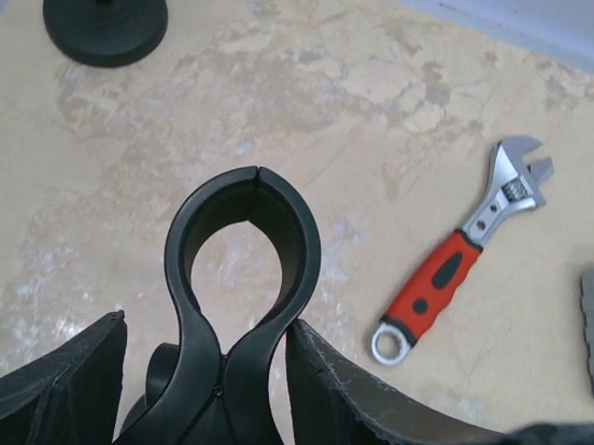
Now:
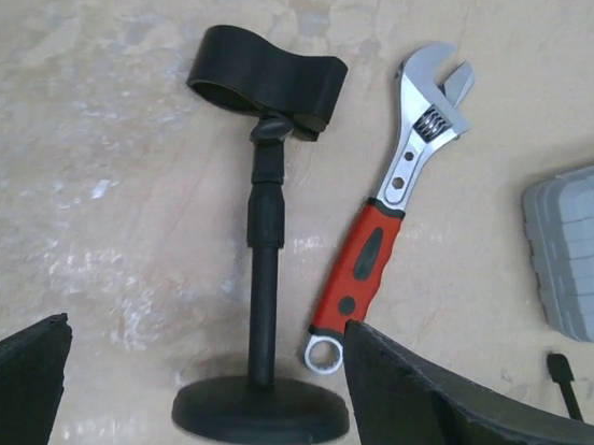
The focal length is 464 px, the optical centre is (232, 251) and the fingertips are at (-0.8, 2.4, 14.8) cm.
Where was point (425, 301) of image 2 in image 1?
[484, 335]
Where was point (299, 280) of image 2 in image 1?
[382, 274]
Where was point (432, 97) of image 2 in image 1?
[519, 170]
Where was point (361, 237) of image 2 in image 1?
[444, 253]
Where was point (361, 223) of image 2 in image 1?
[446, 242]
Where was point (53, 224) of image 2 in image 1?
[196, 160]
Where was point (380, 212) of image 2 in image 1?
[463, 240]
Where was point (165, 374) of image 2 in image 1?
[241, 315]
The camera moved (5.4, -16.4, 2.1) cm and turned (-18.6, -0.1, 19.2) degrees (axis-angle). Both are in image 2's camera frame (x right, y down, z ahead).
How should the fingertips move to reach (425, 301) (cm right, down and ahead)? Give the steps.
Same point in image 1: (484, 335)
Lens distortion: small
Corrected for the turn = (484, 335) rotated by (18.6, 0.1, -19.2) degrees = (479, 95)
Shift in y = 95 - 301 = -206 px
Pixels from centre = 95 - 251 = -156 px
Depth = (focal length * move down - pixels from centre * move ahead) / shift = (464 * (-16.4) - (-156) * 2.1) / (-206) = (-7609.6 - (-327.6)) / (-206) = -7282 / (-206) = 35.3 cm
Right of the camera = (x - centre x) * depth / focal length = (425 - 232) * 35.3 / 464 = 14.7 cm
Down from the camera = (y - centre y) * depth / focal length = (301 - 251) * 35.3 / 464 = 3.8 cm
From the fingertips = (right, down, depth) - fingertips = (14.7, 3.8, 35.3) - (-0.8, 2.4, 14.8) = (15.5, 1.4, 20.5) cm
Would the fingertips close on that exact spot? no
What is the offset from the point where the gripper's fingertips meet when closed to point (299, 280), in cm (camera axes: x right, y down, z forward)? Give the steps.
Same point in image 1: (382, 274)
Lens distortion: small
Corrected for the turn = (382, 274) rotated by (18.6, 0.1, -19.2) degrees = (364, 68)
Shift in y = 68 - 280 = -212 px
Pixels from centre = 68 - 251 = -183 px
Depth = (focal length * move down - pixels from centre * move ahead) / shift = (464 * (-16.4) - (-183) * 2.1) / (-212) = (-7609.6 - (-384.3)) / (-212) = -7225.3 / (-212) = 34.1 cm
Right of the camera = (x - centre x) * depth / focal length = (299 - 232) * 34.1 / 464 = 4.9 cm
Down from the camera = (y - centre y) * depth / focal length = (280 - 251) * 34.1 / 464 = 2.1 cm
From the fingertips = (right, down, depth) - fingertips = (4.9, 2.1, 34.1) - (-0.8, 2.4, 14.8) = (5.7, -0.3, 19.3) cm
Would the fingertips close on that exact spot? no
